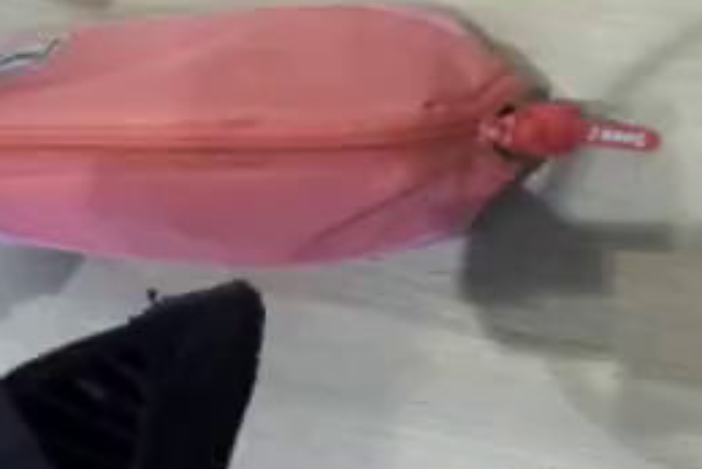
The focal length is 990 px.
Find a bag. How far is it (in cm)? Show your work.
Position in the image: (299, 134)
Edge pixels: (222, 14), (237, 260)
Span in the image = √((237 - 222)² + (260 - 14)²) = 246 px
Physical span ≈ 7.8 cm
Depth = focal length × physical span / span in the image = 990 × 7.8 / 246 = 31.4 cm
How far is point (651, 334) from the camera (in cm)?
35.5
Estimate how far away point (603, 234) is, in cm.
35.3
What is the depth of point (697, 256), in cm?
34.7
